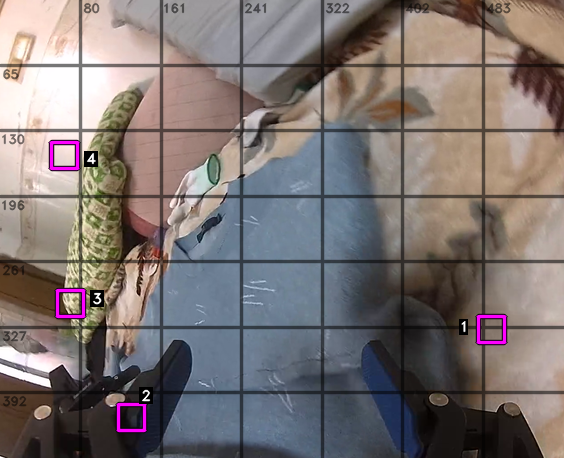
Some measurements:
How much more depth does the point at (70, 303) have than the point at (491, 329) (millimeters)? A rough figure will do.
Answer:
515
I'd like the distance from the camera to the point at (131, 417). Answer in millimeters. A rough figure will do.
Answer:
56
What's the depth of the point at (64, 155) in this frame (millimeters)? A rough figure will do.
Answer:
733
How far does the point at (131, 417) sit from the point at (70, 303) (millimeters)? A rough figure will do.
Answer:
827
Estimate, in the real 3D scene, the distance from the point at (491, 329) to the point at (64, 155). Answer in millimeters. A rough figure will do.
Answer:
1125
